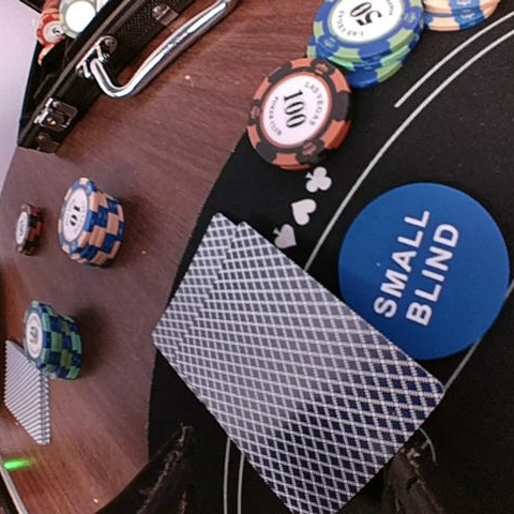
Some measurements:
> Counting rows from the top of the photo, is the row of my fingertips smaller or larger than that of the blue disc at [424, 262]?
larger
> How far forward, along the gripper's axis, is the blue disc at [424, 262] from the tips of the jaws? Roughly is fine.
2 centimeters
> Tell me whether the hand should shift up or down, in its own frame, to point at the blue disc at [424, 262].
up
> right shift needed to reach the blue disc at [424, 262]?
yes
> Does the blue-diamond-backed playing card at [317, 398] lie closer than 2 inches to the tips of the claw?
yes
